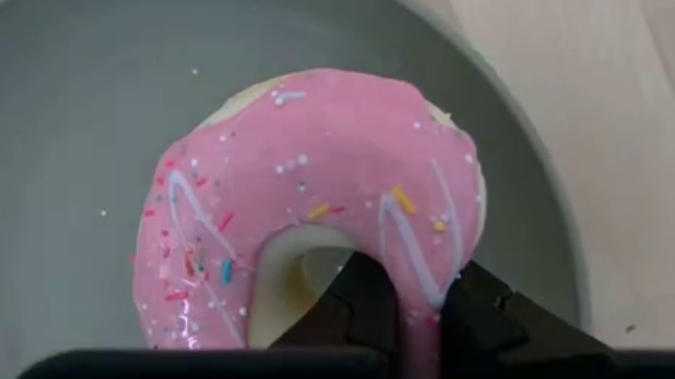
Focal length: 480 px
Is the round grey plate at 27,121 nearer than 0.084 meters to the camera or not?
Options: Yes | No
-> No
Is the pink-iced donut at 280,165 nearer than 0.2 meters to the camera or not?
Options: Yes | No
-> Yes
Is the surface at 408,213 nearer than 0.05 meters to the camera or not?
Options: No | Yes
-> No
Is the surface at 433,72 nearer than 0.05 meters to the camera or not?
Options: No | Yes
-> No
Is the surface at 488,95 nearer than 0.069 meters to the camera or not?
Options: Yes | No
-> No
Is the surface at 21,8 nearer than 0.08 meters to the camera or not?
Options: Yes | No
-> No
